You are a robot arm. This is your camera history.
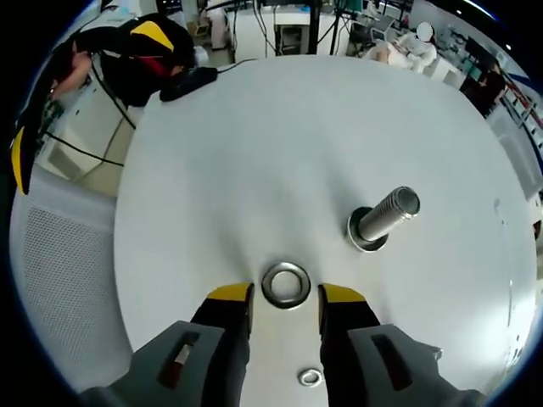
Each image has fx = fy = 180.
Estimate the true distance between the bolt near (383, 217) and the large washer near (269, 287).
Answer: 92 millimetres
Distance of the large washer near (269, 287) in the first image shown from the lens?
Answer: 124 millimetres
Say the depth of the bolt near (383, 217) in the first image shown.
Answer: 90 millimetres
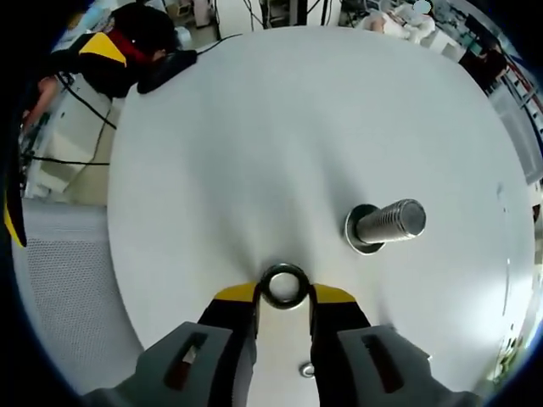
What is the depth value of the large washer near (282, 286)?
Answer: 125 millimetres
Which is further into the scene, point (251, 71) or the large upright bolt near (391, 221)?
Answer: Point (251, 71)
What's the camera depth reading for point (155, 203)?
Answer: 144 millimetres
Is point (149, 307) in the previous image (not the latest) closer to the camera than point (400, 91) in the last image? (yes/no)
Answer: Yes
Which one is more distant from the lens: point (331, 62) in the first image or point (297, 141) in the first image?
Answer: Point (331, 62) in the first image
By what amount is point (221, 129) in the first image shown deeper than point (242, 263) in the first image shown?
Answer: 57 millimetres
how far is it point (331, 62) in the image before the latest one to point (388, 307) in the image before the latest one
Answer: 419 millimetres
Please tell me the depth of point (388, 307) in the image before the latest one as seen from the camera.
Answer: 113 millimetres
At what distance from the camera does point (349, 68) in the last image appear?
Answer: 177 millimetres
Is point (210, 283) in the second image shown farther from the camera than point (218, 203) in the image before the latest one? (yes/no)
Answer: No
